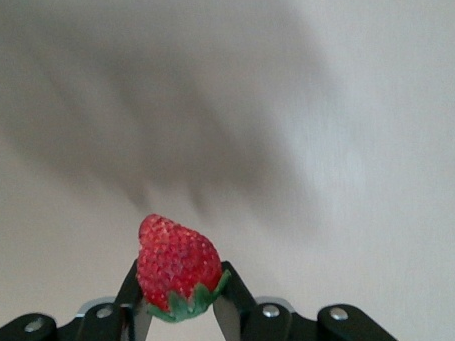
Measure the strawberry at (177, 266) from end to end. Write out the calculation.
Real size ≈ 3.1 cm
Edges: (155, 315), (193, 231)
Size in the image = √((193 − 155)² + (315 − 231)²) = 92 px
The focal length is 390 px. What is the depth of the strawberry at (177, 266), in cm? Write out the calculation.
Depth = focal length × real size / size in the image = 390 × 3.1 / 92 = 13.1 cm
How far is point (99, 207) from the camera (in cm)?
21.7
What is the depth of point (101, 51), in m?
0.200
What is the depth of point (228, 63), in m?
0.193
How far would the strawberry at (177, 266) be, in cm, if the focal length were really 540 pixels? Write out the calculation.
Depth = focal length × real size / size in the image = 540 × 3.1 / 92 = 18.2 cm
